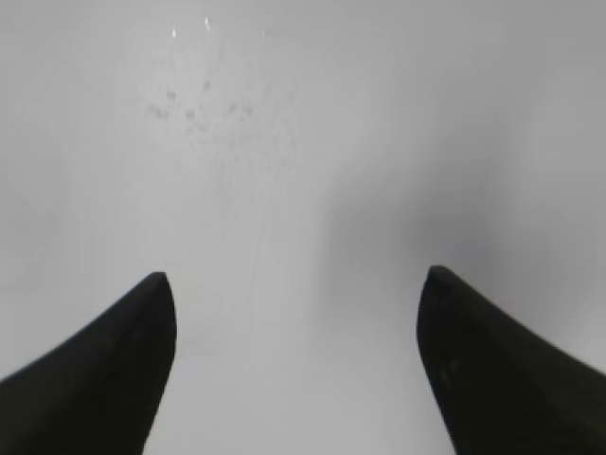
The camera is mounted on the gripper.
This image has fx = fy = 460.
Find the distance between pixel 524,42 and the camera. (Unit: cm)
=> 28.5 centimetres from the camera.
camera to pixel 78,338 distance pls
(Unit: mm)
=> Depth: 86 millimetres.
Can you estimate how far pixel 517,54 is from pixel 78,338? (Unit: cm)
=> ~28.9 centimetres
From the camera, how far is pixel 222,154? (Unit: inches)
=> About 11.7 inches.
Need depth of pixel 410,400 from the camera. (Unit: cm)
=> About 32.9 centimetres.
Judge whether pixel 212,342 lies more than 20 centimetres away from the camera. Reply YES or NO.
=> YES.
